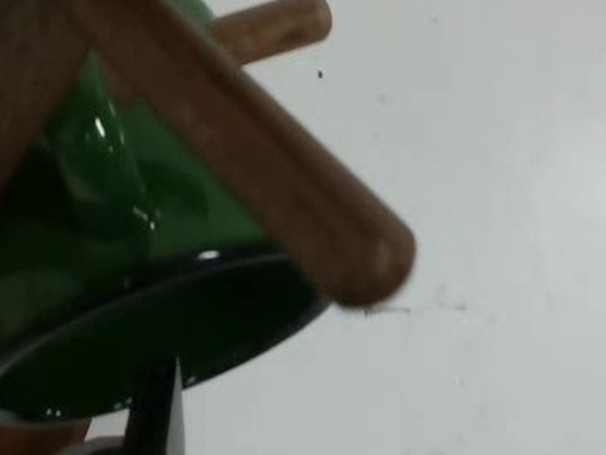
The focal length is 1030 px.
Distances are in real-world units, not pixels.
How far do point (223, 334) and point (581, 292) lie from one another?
0.260 m

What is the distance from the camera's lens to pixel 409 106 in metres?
0.460

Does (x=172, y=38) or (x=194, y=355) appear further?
(x=194, y=355)

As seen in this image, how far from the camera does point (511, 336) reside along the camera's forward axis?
1.440 ft

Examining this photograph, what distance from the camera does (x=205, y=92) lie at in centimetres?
10.0

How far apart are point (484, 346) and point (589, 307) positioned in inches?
2.87

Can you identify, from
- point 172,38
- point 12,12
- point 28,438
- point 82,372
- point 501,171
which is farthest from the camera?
point 501,171

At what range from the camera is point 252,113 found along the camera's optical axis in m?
0.097

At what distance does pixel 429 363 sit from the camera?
40.7cm

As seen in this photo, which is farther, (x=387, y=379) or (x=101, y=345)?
(x=387, y=379)

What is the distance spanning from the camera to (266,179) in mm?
93

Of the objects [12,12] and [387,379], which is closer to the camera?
[12,12]

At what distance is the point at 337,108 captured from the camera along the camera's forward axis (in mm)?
435

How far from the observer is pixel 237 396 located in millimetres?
350

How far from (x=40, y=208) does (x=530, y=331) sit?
296 millimetres

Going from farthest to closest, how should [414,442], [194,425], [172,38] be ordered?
[414,442] > [194,425] > [172,38]

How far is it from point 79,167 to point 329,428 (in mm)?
209

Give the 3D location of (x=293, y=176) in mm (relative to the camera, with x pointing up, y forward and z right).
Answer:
(5, 92, -1)

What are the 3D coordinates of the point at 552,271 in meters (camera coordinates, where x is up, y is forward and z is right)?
(-0.020, 0.470, 0.111)

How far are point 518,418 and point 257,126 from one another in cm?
35.0

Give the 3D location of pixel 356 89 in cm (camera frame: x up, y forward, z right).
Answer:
(5.9, 44.6, 2.3)

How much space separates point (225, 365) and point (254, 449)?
9.2 centimetres

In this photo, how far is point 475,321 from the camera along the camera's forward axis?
0.431 meters
